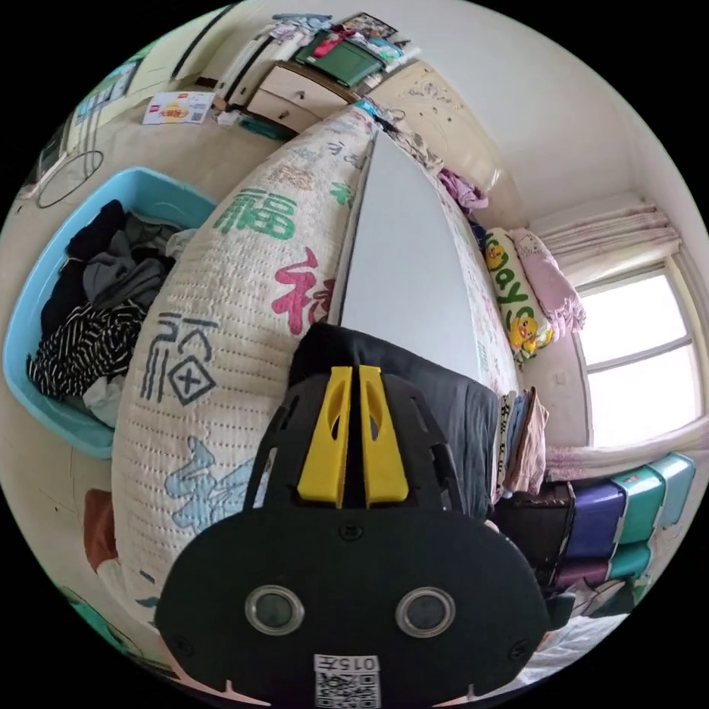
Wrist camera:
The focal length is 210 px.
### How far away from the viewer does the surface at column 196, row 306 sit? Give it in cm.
It's 15.1 cm away.

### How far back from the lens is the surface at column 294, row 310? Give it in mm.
The camera is 223 mm from the surface at column 294, row 310.

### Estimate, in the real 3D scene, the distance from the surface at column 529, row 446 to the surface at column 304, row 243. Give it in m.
The distance is about 0.960 m.

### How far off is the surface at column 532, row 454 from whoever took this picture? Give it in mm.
It's roughly 609 mm from the lens.

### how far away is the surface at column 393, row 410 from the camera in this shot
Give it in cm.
Close to 9.0 cm.

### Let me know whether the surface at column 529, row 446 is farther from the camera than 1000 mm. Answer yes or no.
no

